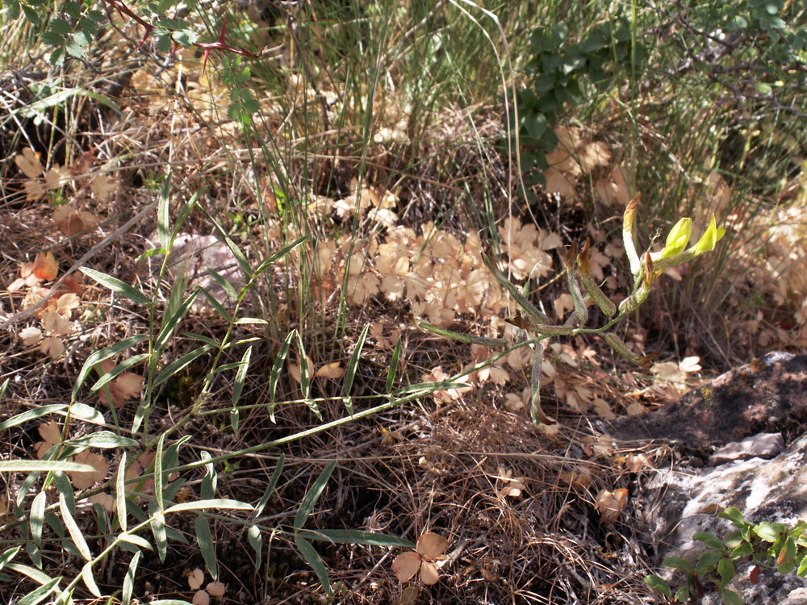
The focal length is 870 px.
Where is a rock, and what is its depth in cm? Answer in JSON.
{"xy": [202, 259], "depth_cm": 62.1}
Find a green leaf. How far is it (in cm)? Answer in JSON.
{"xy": [210, 505], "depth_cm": 39.2}
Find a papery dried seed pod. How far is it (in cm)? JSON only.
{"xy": [630, 236], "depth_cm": 40.9}
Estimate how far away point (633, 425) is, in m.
0.60
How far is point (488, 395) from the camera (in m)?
0.60
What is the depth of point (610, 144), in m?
0.76
